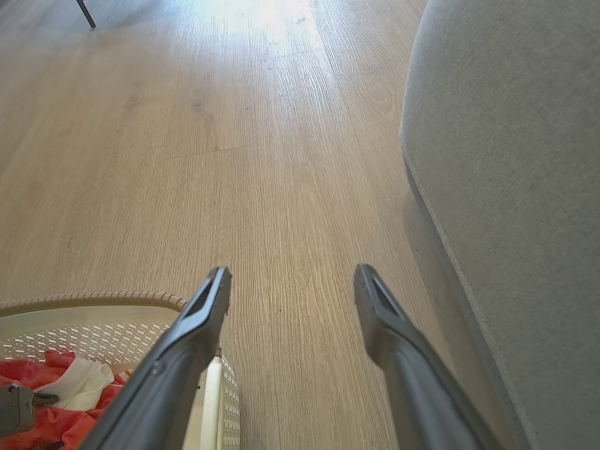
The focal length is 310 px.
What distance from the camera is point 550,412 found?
0.173m

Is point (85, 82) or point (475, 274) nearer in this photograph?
point (475, 274)

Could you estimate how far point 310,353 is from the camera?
0.355 meters

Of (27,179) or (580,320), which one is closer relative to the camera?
(580,320)

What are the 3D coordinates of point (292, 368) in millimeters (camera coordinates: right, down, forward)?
(-8, 162, 349)

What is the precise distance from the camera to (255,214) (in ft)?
1.565

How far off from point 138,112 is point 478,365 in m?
0.758

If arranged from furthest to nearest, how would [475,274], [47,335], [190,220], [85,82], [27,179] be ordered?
[85,82] > [27,179] > [190,220] > [47,335] > [475,274]

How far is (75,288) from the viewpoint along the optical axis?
0.439 m

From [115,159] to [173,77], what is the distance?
0.273 meters

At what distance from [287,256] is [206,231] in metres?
0.137

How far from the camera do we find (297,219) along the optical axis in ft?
1.518

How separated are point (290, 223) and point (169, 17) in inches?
35.34

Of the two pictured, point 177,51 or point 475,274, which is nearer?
point 475,274

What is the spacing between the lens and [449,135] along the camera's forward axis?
24.6 cm

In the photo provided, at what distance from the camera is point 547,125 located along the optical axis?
153mm

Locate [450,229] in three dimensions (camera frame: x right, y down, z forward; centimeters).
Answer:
(12.9, 0.4, 26.8)

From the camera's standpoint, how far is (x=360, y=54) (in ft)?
2.254

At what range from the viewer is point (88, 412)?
29.4cm

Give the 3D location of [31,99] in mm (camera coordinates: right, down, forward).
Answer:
(-712, -335, 770)

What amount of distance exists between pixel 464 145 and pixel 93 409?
41.4 centimetres

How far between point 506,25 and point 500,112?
1.86 inches

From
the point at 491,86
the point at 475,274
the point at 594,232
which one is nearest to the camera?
the point at 594,232
